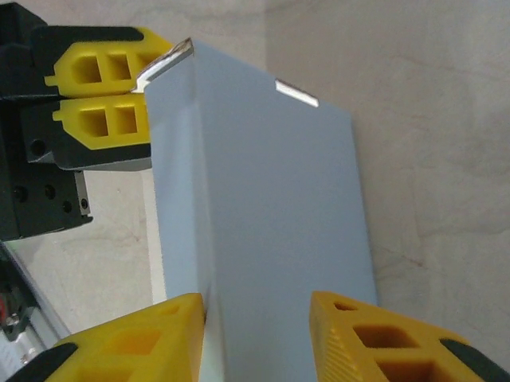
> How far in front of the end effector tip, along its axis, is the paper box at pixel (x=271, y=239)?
Around 32 mm
